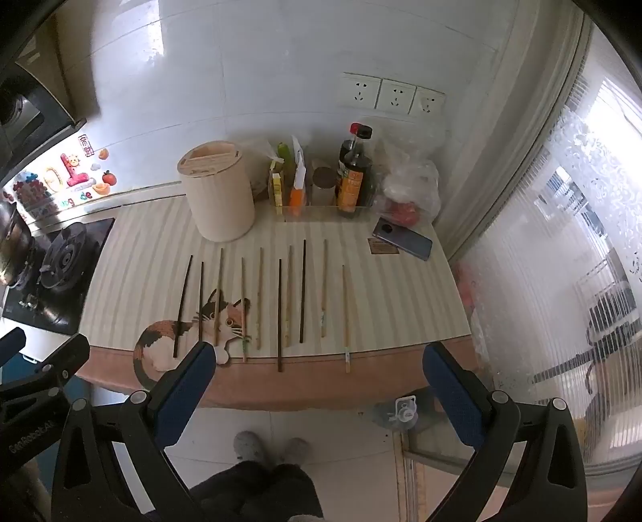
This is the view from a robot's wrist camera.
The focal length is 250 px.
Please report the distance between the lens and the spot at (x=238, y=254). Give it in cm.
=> ~55.9 cm.
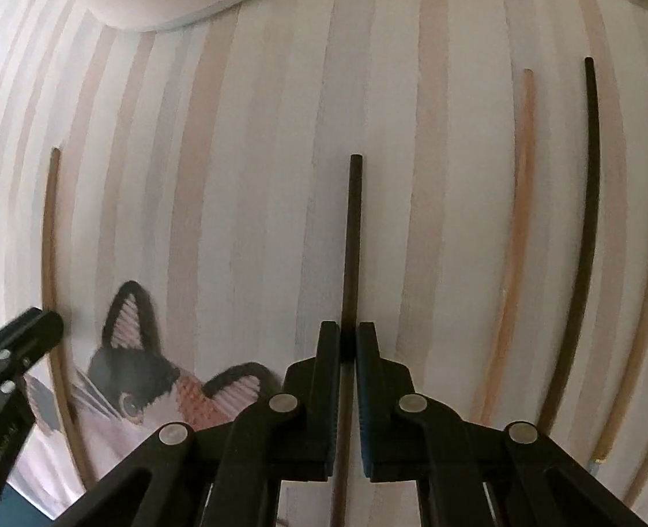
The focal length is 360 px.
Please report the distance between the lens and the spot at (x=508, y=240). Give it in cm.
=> ~12.0 cm.
